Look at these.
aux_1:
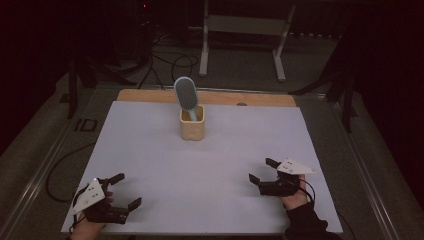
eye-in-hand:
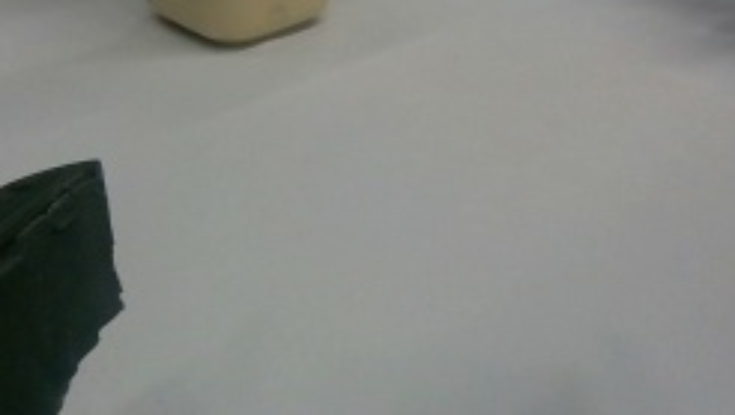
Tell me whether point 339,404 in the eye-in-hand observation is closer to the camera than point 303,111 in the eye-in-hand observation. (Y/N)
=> Y
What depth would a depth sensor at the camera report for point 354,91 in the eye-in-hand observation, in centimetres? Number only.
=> 30.3
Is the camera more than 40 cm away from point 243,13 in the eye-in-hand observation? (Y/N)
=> N
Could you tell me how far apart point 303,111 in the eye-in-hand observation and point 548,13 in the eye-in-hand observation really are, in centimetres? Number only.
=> 19.6
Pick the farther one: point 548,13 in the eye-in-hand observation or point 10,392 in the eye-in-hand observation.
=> point 548,13 in the eye-in-hand observation
